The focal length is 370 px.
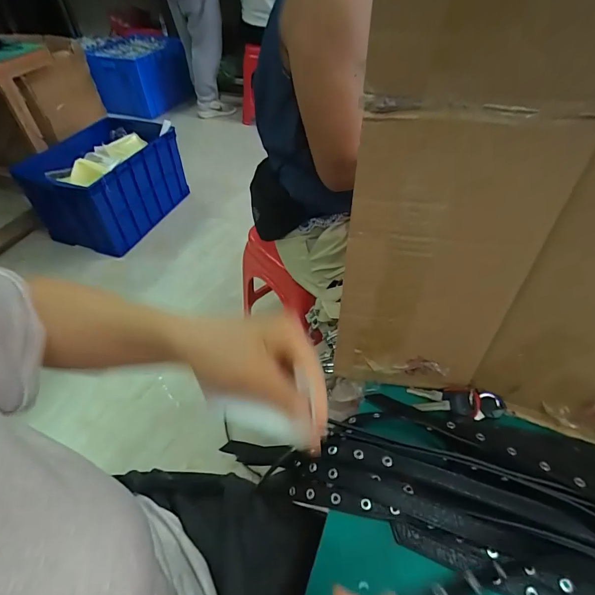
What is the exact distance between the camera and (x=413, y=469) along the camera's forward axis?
1.245 ft

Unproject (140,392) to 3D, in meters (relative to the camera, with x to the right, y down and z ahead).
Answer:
(-0.526, 0.317, 1.251)

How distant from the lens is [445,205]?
0.307 metres

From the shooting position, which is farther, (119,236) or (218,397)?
(119,236)

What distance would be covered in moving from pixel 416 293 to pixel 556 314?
0.128 meters

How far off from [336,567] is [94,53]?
2.648 metres

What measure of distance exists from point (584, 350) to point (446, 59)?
0.960ft

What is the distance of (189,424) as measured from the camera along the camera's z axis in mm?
1168

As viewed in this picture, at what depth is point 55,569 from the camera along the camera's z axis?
186 mm

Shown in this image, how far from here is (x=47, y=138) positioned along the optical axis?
156.8 centimetres

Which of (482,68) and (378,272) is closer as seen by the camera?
(482,68)

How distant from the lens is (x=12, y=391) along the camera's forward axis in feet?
0.943

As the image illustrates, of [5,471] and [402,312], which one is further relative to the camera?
[402,312]

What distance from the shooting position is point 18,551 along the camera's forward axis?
0.177 meters

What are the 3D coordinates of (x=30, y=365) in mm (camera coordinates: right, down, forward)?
(-222, 57, 313)

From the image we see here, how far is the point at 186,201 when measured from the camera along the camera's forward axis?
203.7 centimetres

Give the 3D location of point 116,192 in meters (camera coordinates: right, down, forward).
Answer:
(-0.715, -0.413, 1.480)

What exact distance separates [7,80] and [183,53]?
41.83 inches

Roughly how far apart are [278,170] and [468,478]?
1.889 feet

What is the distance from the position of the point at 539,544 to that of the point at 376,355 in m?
0.225

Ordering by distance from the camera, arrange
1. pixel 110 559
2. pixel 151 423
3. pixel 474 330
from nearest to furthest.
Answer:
pixel 110 559 → pixel 474 330 → pixel 151 423

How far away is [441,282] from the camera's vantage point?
0.356 m

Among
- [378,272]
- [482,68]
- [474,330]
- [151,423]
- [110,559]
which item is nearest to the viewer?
[110,559]
